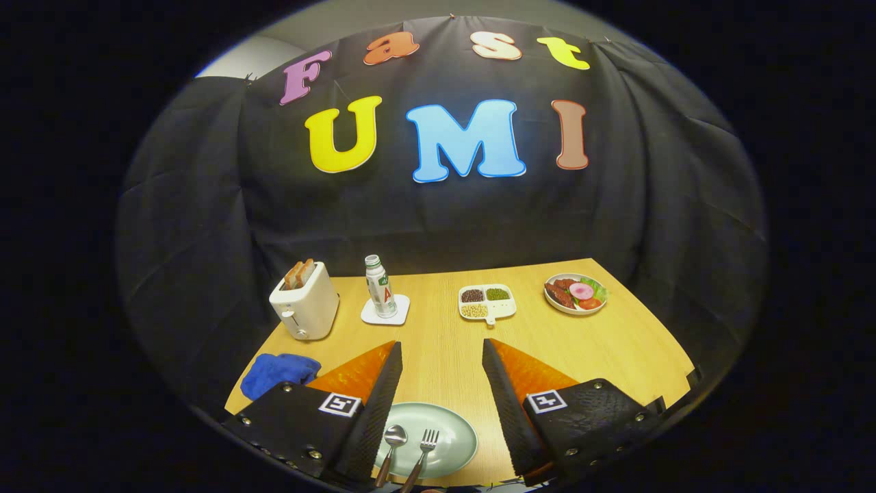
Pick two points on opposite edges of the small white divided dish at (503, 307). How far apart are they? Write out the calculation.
True size ≈ 16.0 cm
Edge pixels: (457, 307), (515, 303)
Size in the image = √((515 - 457)² + (307 - 303)²) = 58 px
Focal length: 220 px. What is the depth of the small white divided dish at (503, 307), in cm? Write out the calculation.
Depth = focal length · true size / size in the image = 220 · 16.0 / 58 = 60.7 cm
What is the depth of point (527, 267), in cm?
74.2
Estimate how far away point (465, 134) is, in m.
0.532
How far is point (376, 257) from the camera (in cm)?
48.4
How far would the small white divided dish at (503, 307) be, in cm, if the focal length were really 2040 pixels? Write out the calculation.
Depth = focal length · true size / size in the image = 2040 · 16.0 / 58 = 562.8 cm
